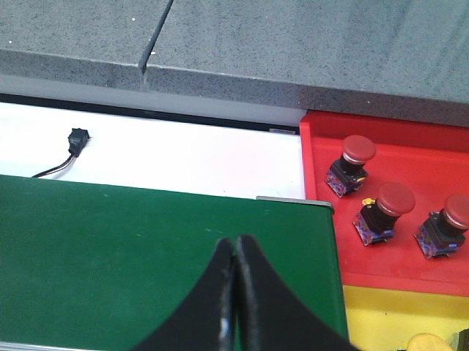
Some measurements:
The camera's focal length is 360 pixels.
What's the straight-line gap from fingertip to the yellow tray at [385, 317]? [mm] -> 305 millimetres
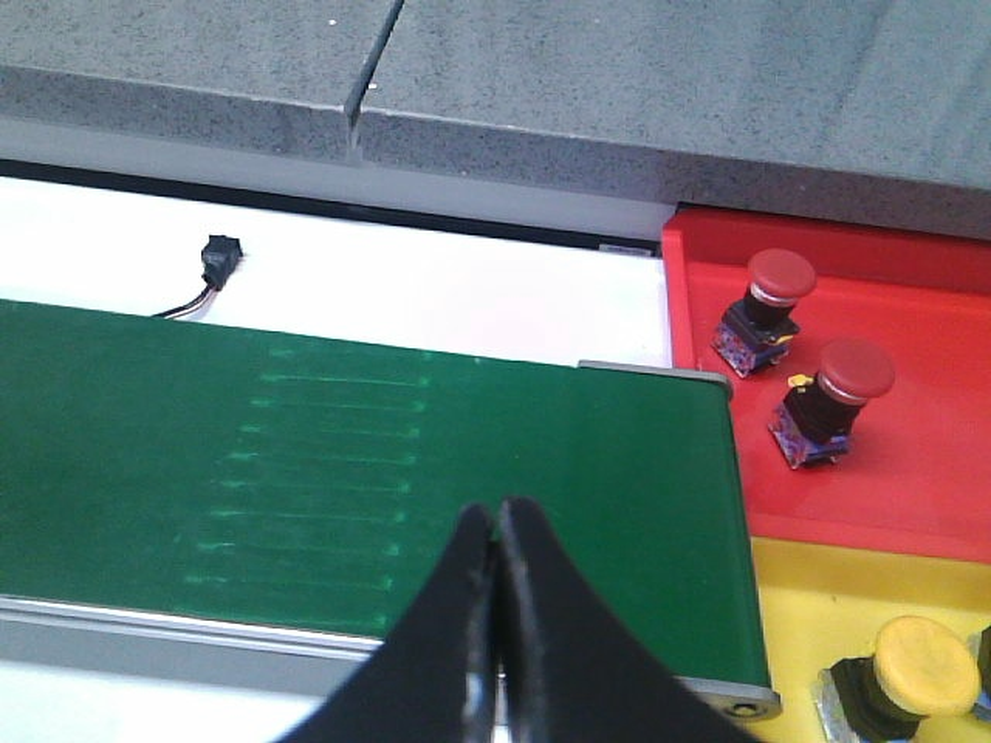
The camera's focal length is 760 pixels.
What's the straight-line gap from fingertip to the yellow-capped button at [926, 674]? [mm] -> 249 millimetres
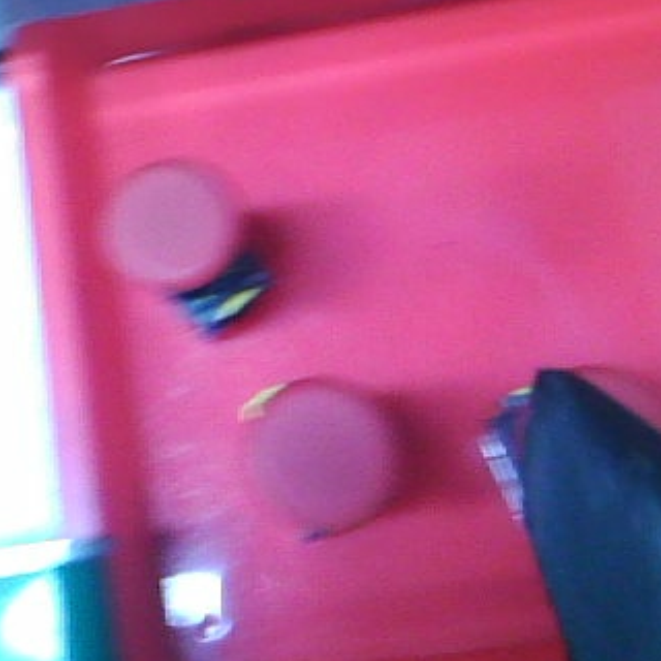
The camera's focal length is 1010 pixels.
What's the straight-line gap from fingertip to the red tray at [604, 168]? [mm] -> 269 millimetres
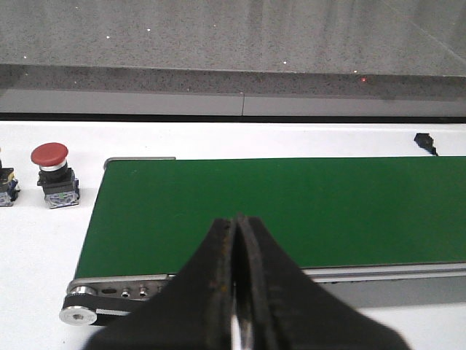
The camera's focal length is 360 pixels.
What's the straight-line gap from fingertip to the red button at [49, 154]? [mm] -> 357 millimetres
